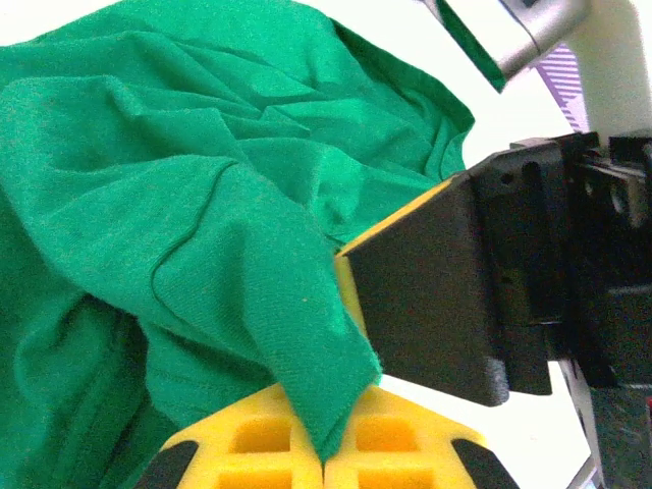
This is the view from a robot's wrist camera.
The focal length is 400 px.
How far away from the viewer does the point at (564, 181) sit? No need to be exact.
9 cm
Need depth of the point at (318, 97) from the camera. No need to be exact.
28 cm
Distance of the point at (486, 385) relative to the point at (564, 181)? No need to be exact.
5 cm
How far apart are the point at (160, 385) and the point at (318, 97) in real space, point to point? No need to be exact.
23 cm
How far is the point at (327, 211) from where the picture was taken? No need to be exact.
22 cm
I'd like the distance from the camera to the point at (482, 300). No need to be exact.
10 cm
